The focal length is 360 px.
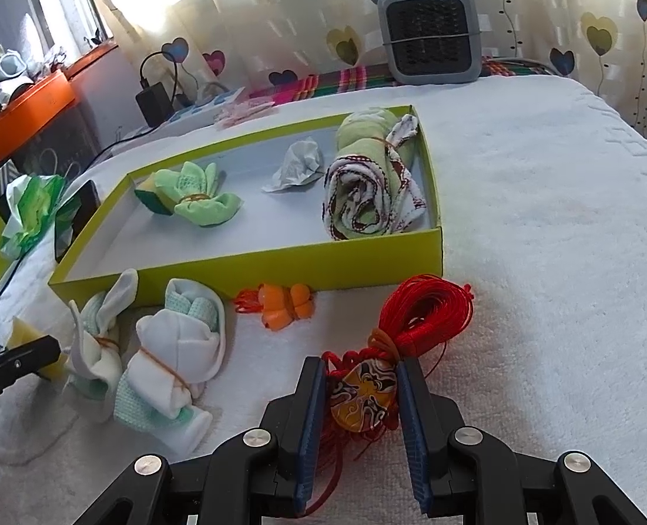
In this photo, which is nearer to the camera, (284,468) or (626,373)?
(284,468)

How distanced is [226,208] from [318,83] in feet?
1.171

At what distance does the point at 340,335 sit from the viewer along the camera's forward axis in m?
0.165

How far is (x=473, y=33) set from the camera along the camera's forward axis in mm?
329

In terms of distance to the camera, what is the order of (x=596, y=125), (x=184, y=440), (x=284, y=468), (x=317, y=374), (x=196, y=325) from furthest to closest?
(x=596, y=125) > (x=196, y=325) > (x=184, y=440) > (x=317, y=374) > (x=284, y=468)

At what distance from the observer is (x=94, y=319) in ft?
0.600

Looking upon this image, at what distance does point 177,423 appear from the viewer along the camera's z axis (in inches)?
5.33

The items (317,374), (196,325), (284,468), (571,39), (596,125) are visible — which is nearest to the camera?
(284,468)

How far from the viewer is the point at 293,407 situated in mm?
87

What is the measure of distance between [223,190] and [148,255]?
0.266ft

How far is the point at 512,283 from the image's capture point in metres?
0.157

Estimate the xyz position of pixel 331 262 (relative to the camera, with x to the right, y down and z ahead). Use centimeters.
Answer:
(0.4, 0.0, 16.7)

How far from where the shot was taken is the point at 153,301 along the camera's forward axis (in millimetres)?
209

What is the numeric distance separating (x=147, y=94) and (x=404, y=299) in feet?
1.839

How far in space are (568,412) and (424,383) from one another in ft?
0.233

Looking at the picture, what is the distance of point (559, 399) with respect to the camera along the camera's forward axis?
0.367ft

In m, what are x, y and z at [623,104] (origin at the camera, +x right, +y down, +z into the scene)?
(0.525, -0.295, 0.432)

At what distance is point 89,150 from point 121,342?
0.641 m

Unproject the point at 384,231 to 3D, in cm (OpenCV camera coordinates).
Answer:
(3.1, -1.6, 18.1)

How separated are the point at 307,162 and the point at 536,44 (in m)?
0.465

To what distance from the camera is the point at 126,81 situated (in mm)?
562

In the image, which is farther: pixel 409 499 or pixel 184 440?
pixel 184 440

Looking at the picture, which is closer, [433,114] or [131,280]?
[131,280]
